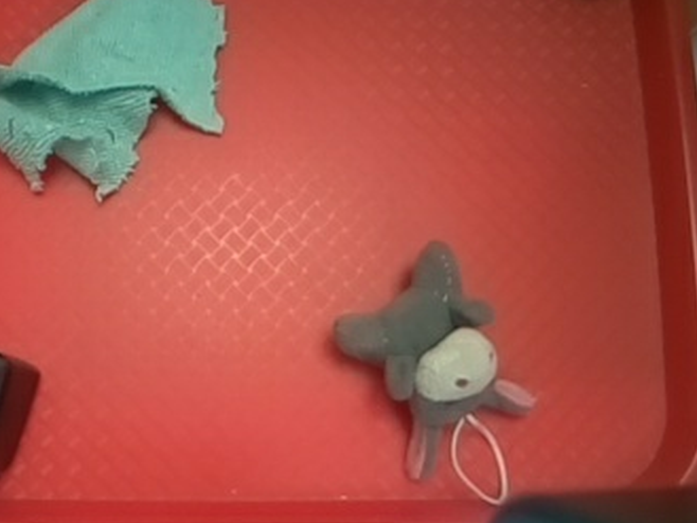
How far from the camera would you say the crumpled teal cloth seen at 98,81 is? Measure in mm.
320 mm
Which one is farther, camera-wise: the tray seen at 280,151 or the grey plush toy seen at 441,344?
the tray
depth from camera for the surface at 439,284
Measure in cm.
30.4 cm
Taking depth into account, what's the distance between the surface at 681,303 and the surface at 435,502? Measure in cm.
14.9 cm
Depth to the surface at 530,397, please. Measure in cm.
32.2 cm
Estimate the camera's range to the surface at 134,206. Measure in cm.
31.7 cm
